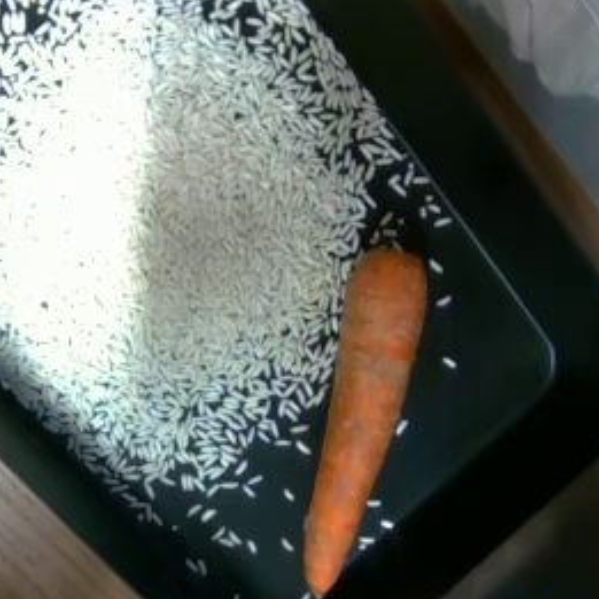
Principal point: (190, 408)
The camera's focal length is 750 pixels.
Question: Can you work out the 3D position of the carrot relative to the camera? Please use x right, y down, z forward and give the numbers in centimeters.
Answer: (6.3, -2.4, 25.4)

